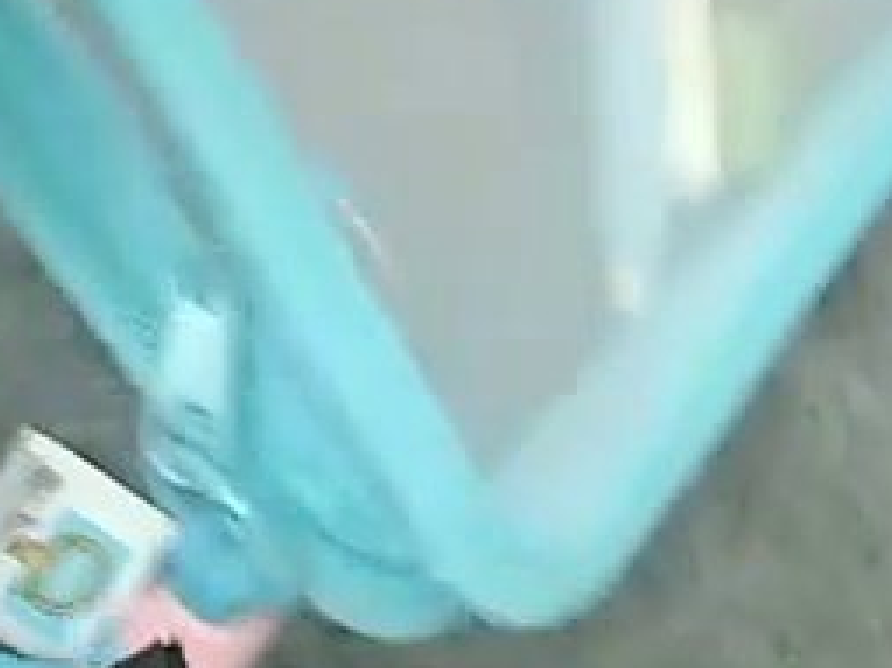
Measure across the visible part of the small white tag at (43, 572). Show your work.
Actual size: about 3.0 cm
Edge pixels: (0, 642), (105, 472)
Size in the image = sqrt((105 - 0)^2 + (642 - 472)^2) = 200 px
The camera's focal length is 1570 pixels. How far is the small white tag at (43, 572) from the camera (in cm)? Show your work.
Depth = focal length * actual size / size in the image = 1570 * 3.0 / 200 = 23.6 cm
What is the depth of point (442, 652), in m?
0.26
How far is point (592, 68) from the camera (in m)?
0.26
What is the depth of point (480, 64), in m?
0.24
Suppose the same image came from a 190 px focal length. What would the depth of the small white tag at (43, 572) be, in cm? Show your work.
Depth = focal length * actual size / size in the image = 190 * 3.0 / 200 = 2.9 cm
